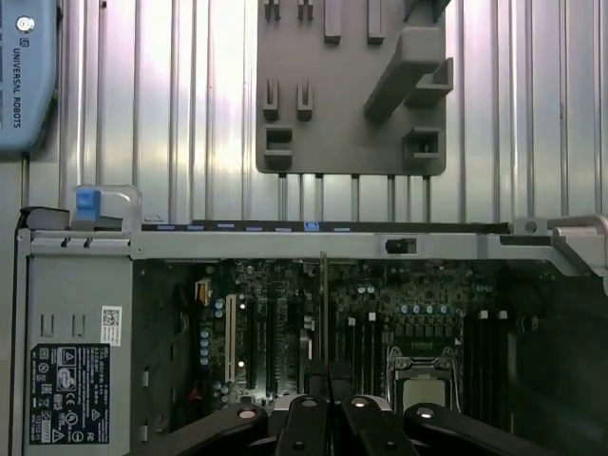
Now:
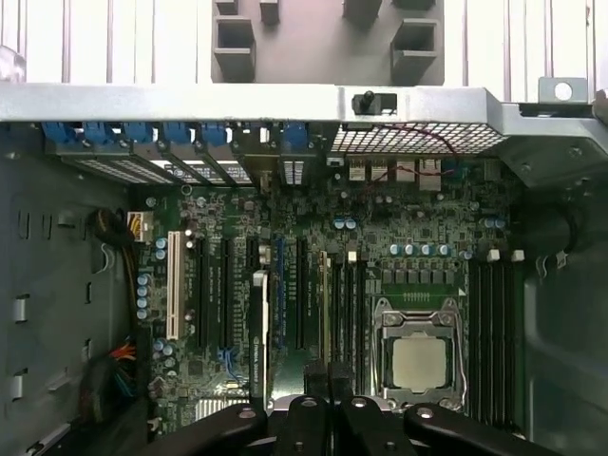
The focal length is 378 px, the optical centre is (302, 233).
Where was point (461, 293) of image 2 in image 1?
[457, 342]
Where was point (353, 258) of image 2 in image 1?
[373, 318]
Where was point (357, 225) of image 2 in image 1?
[375, 289]
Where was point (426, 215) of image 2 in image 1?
[430, 280]
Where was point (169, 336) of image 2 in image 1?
[227, 379]
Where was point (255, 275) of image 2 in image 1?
[301, 338]
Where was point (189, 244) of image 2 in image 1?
[242, 306]
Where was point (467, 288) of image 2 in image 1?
[462, 338]
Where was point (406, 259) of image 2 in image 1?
[413, 316]
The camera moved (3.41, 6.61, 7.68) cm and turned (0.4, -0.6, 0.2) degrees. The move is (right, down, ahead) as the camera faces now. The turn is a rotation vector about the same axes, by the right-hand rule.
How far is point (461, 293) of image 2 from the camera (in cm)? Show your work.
Same point in image 1: (457, 342)
Lens distortion: small
With the camera's turn undone = (457, 342) rotated by (-0.4, 0.6, -0.2) degrees = (462, 345)
Parallax in y = 345 - 293 = 52 px
Pixels from centre = 345 - 233 = 112 px
Depth = (focal length * move down - pixels from centre * move ahead) / parallax = (378 * 6.61 - 112 * 7.68) / 52 = (2498.58 - 860.16) / 52 = 1638.42 / 52 = 31.5 cm
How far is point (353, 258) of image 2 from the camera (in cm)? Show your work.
Same point in image 1: (373, 318)
Lens distortion: small
With the camera's turn undone = (373, 318) rotated by (-0.4, 0.6, -0.2) degrees = (378, 321)
Parallax in y = 321 - 258 = 63 px
Pixels from centre = 321 - 233 = 88 px
Depth = (focal length * move down - pixels from centre * move ahead) / parallax = (378 * 6.61 - 88 * 7.68) / 63 = (2498.58 - 675.84) / 63 = 1822.74 / 63 = 28.9 cm
